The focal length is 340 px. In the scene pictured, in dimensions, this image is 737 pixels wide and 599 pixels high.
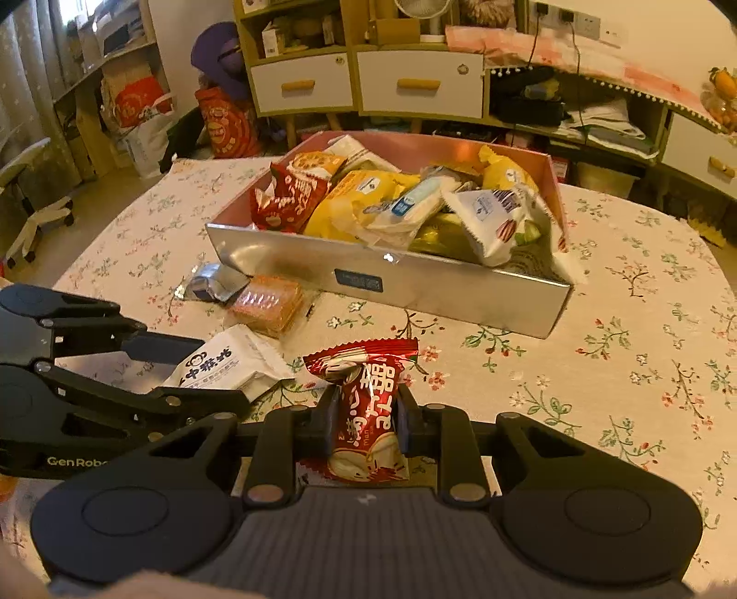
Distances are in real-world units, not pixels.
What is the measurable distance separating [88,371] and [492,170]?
0.372 m

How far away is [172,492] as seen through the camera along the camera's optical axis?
0.050 meters

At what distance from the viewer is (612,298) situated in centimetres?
21.1

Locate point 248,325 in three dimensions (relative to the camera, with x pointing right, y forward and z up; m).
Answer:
(-0.077, 0.218, -0.008)

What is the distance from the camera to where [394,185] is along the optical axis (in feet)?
0.833

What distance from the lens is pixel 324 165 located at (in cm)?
27.2

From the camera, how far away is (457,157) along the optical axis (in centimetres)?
32.0

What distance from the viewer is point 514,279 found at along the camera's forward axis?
17.1 cm

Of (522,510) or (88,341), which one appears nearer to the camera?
(522,510)

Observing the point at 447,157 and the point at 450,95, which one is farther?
the point at 450,95

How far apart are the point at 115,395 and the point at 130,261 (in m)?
0.277

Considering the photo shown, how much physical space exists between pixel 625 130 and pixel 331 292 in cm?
99.4

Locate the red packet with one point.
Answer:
(365, 406)

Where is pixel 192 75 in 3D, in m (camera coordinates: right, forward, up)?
(-0.854, 1.233, 1.181)

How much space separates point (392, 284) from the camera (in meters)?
0.208

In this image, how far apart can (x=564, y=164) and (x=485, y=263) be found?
947mm

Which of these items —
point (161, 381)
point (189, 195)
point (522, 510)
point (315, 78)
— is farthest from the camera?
point (315, 78)

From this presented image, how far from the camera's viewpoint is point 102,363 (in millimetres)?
220
